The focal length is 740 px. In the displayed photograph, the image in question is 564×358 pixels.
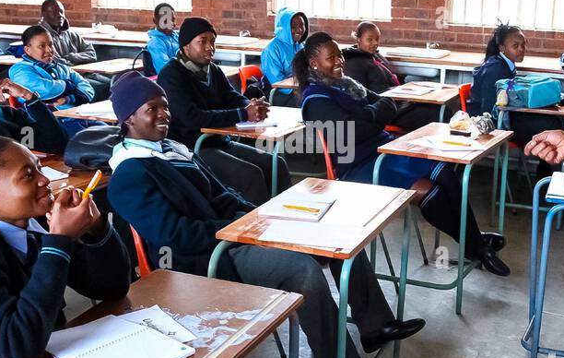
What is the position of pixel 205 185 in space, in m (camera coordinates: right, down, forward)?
(-0.29, 0.03, 2.87)

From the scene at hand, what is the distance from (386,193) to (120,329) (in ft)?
4.45

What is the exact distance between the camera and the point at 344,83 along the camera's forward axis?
4711 millimetres

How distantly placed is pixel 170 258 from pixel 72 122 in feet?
7.56

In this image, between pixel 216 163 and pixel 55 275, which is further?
pixel 216 163

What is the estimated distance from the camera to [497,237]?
4181 mm

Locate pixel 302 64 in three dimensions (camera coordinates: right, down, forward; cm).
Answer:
(14, -74, 480)

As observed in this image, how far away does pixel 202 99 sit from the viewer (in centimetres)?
457

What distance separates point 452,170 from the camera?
392 cm

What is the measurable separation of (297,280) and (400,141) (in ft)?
4.99

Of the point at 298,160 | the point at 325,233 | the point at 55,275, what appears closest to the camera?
the point at 55,275

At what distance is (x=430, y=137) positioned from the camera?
3.88 meters

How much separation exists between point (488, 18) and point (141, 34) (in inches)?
146

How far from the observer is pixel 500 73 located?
5254mm

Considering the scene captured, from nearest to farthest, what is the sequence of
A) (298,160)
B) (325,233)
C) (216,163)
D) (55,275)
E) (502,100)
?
(55,275), (325,233), (216,163), (502,100), (298,160)

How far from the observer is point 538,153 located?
2082mm

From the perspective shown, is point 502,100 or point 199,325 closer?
point 199,325

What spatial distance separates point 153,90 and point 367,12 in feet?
16.6

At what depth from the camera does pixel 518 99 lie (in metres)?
4.97

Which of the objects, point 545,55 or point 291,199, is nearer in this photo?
point 291,199

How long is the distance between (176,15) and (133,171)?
6.03 m

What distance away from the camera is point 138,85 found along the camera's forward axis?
2.80 meters

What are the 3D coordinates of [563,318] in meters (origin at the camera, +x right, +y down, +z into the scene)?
(1.34, 0.67, 3.50)
